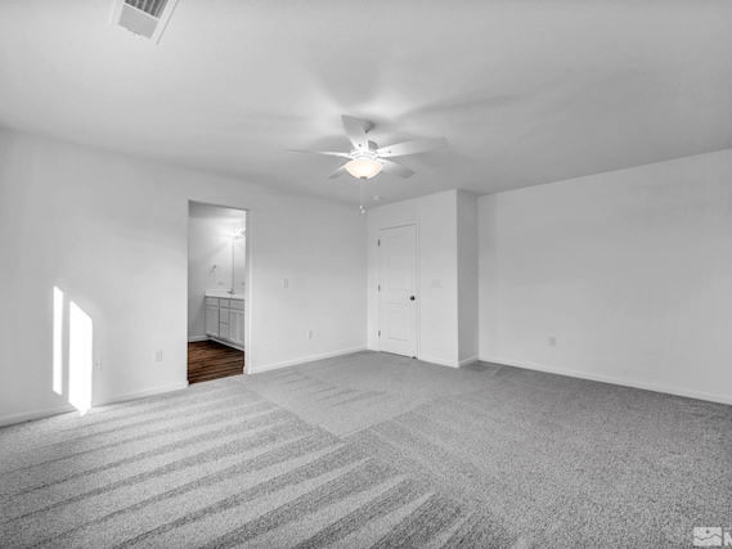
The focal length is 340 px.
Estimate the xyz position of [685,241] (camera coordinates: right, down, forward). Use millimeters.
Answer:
(3211, -336, 3486)

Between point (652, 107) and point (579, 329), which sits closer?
point (652, 107)

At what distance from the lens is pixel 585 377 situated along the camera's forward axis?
160 inches

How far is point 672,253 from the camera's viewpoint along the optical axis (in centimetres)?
355

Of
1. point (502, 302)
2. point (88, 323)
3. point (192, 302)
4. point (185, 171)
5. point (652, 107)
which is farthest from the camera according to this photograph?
point (192, 302)

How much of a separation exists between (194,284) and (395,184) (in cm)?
456

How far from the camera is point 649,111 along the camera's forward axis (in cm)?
249

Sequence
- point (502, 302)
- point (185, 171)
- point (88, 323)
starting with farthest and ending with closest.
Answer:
point (502, 302) > point (185, 171) > point (88, 323)

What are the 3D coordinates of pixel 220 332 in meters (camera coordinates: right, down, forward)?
(-2.65, 1.05, 6.12)

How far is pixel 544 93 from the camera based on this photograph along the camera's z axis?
7.31 feet

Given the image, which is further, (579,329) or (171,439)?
(579,329)

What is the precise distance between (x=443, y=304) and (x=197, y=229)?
4970 mm

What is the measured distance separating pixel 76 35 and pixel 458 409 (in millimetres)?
3606

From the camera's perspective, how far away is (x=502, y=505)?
5.84 ft

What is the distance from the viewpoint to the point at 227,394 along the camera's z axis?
3.45 m

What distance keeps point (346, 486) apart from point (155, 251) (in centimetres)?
298

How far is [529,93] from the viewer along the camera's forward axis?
2227 mm

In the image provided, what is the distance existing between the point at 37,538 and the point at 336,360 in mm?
3535

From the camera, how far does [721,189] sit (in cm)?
331

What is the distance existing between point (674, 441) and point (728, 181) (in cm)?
252

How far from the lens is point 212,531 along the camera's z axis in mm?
1567

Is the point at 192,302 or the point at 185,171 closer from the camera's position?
the point at 185,171

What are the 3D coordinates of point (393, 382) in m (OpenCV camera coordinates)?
(0.30, 1.24, 3.88)
